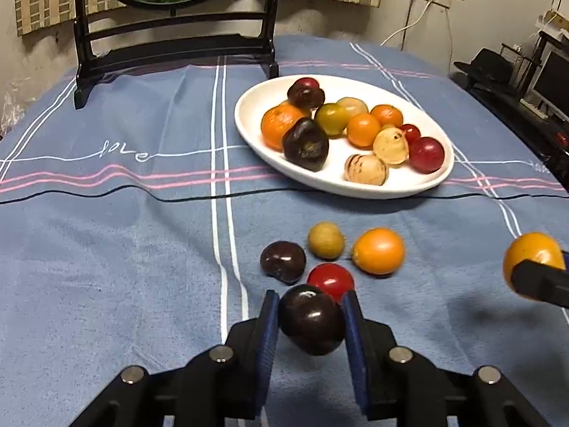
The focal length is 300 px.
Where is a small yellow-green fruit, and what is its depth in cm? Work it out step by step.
Pixel: (326, 241)
Edges: (307, 241), (345, 241)
Apparent size = 345 - 307 = 38 px
True size: about 2.9 cm
Distance from the camera = focal length * true size / apparent size = 300 * 2.9 / 38 = 22.9 cm
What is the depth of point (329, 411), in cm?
14.9
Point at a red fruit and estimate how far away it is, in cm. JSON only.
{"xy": [331, 280], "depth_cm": 18.8}
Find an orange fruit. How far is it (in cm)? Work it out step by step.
Pixel: (378, 251)
Edges: (350, 252), (405, 252)
Apparent size = 405 - 350 = 55 px
True size: about 4.1 cm
Distance from the camera = focal length * true size / apparent size = 300 * 4.1 / 55 = 22.4 cm
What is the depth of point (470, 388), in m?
0.061
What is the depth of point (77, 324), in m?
0.151
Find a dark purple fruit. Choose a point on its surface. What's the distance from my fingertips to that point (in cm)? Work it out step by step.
Where the fingertips would meet: pixel (308, 299), depth: about 13.1 cm
Dark purple fruit: pixel (312, 319), depth: about 10.5 cm
Ahead = object depth - fingertip depth = 10.5 - 13.1 = -2.6 cm
Right of the fingertips: about 0.1 cm
Down from the fingertips: about 0.1 cm
Straight-line distance = sqrt(ahead^2 + right^2 + down^2) = sqrt((-2.6)^2 + 0.1^2 + 0.1^2) = 2.6 cm
